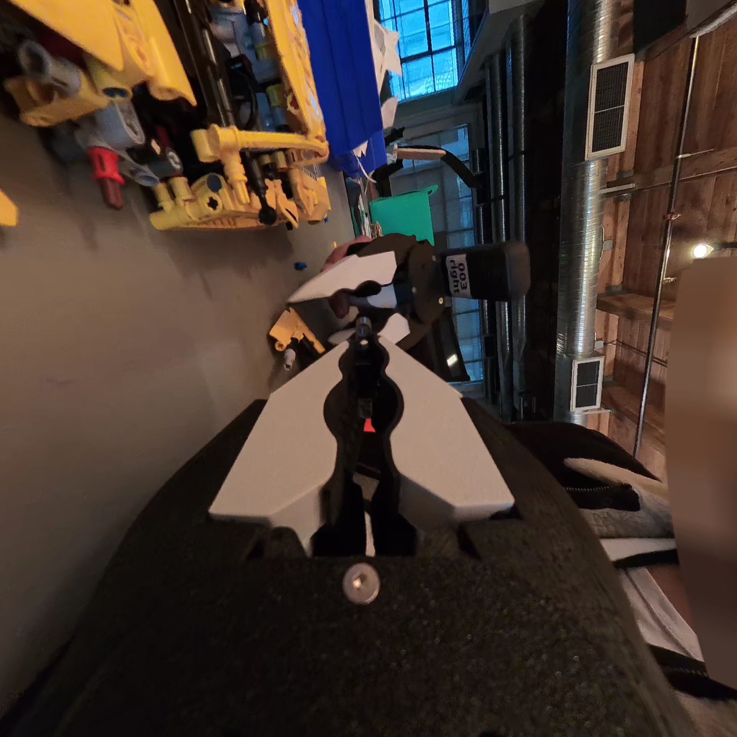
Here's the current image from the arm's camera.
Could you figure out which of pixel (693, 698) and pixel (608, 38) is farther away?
pixel (608, 38)

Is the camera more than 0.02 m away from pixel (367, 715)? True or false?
true

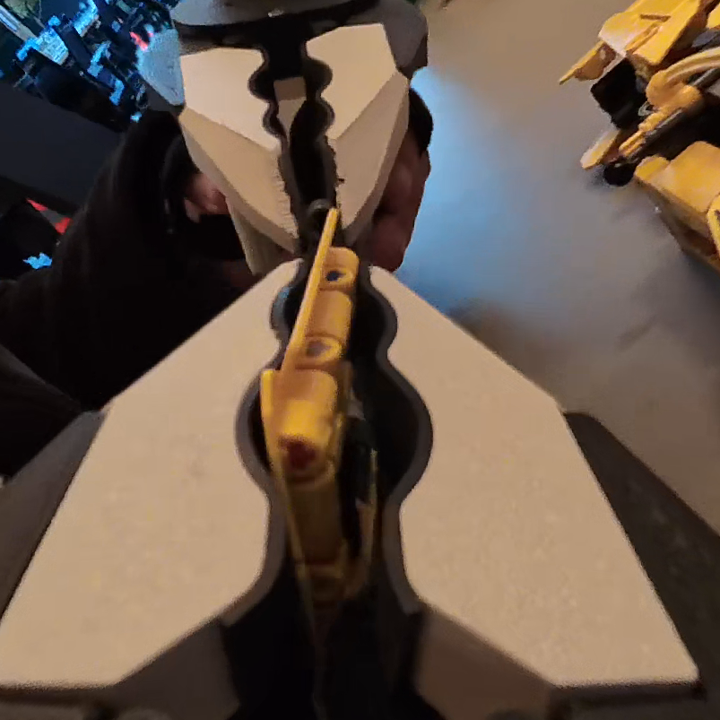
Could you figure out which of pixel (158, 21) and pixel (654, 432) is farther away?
pixel (158, 21)

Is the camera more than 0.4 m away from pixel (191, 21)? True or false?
false

